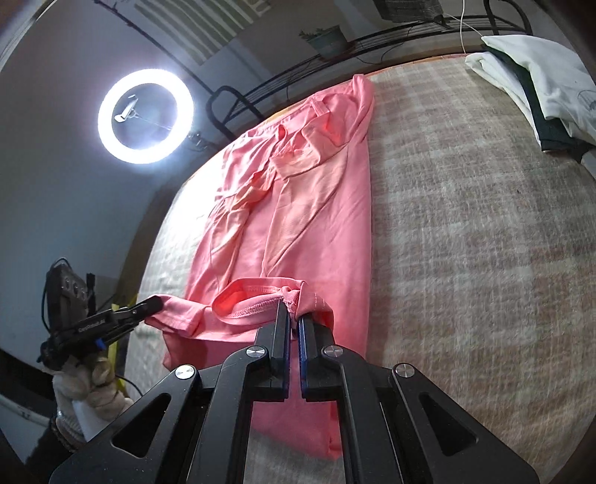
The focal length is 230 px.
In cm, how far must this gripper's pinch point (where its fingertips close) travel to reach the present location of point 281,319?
2.9

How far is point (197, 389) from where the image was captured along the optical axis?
0.206 ft

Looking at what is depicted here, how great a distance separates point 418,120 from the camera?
0.632 feet

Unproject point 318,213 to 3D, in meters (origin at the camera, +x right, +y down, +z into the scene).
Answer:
(0.022, -0.032, 0.209)

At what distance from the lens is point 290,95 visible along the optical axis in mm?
1195

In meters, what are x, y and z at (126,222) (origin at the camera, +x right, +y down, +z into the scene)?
(-1.789, -0.269, 1.962)

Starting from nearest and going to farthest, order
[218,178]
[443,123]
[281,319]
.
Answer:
[281,319] → [443,123] → [218,178]

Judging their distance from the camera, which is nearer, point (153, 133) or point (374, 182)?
point (374, 182)

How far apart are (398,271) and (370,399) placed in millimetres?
113

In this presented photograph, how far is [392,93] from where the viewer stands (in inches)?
9.31

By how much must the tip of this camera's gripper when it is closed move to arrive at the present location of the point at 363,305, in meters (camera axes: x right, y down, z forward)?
(0.046, 0.003, 0.019)

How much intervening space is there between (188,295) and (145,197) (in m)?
2.415

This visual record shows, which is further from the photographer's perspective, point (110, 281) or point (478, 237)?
point (110, 281)

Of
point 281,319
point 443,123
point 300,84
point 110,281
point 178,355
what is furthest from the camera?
point 110,281

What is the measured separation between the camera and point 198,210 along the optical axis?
1.414 ft

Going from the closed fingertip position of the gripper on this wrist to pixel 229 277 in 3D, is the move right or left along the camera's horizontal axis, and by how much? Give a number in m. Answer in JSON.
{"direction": "left", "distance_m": 0.075}

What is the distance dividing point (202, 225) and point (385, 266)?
32.3 centimetres

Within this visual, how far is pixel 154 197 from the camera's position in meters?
2.165

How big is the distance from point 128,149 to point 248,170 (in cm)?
40.7

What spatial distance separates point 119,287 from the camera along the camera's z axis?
1.951 meters

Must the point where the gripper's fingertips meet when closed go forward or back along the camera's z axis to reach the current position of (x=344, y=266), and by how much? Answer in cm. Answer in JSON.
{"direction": "forward", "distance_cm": 4.1}

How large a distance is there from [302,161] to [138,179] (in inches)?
97.12

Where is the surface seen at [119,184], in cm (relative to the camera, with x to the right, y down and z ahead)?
(-180.9, -64.9, 178.9)

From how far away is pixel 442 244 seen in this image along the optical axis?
137 mm

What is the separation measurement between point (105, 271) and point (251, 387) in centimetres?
267.9

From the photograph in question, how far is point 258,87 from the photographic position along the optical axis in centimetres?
97.5

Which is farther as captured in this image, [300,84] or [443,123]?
[300,84]
